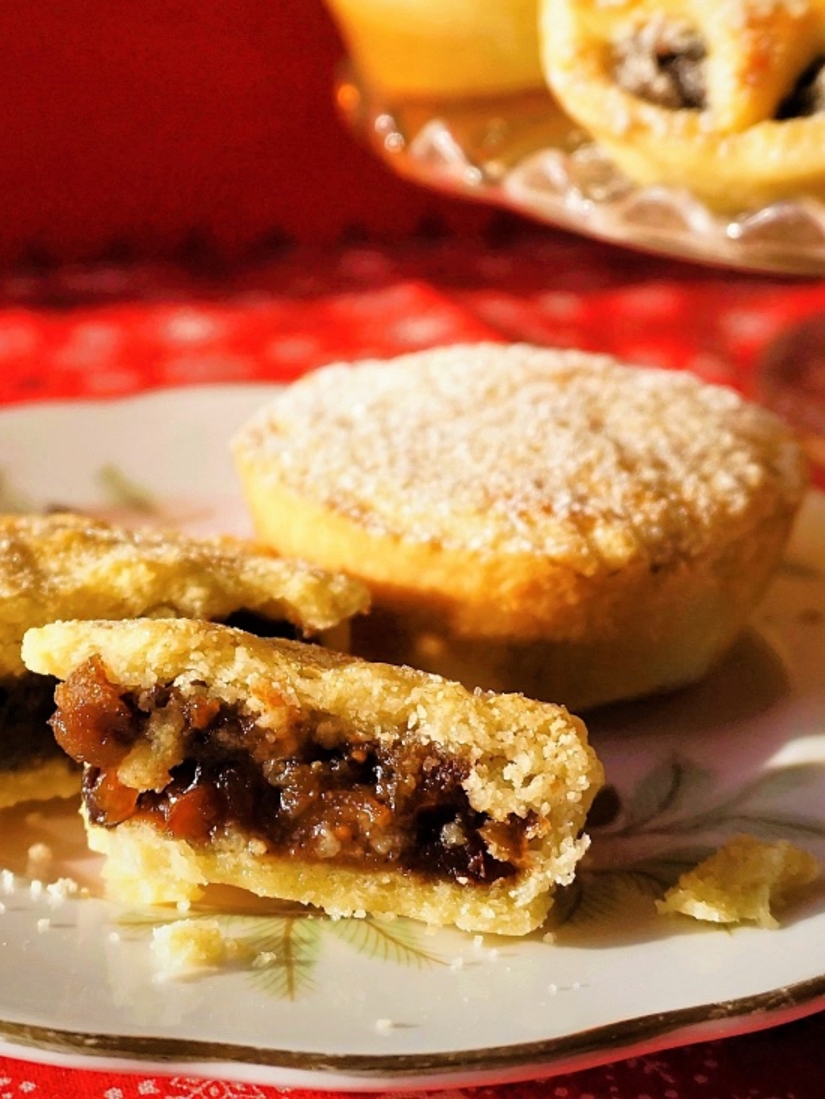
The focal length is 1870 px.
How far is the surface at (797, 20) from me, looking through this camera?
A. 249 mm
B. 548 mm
A
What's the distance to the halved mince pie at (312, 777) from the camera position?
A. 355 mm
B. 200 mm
B
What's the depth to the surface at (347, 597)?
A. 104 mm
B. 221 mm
B
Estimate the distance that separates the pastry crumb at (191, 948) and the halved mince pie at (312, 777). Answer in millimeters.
22 mm
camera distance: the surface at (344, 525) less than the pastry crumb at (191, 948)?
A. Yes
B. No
B
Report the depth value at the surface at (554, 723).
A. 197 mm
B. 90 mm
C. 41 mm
A
